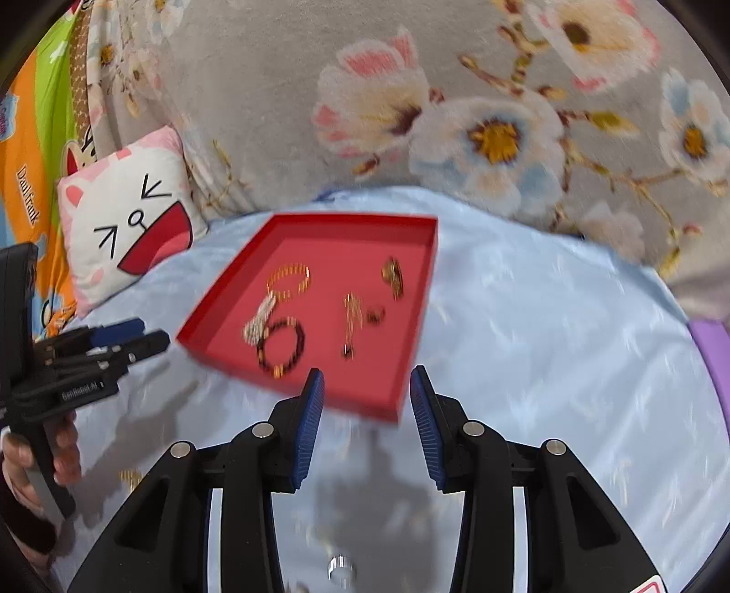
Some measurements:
**Please give distance of the spot at pixel (366, 89) from the spot at pixel (183, 253). (in cm) Roughly is fine. Leave out the unit.**
42

**Please give distance of the spot at pixel (127, 245) from the spot at pixel (181, 97). (in cm) Roughly is fine. Leave out the unit.**
32

**Please give distance of the spot at pixel (542, 306) from the spot at pixel (211, 99). (in cm) Roughly is fine. Leave out the unit.**
60

**How much further from the camera does the spot at pixel (183, 253) appear to be than the spot at pixel (366, 89)? (in cm) Roughly is fine. Leave out the unit.**
16

**Estimate the camera's range to the spot at pixel (211, 99). (in cm) Roughly is fine. Leave out the unit.**
34

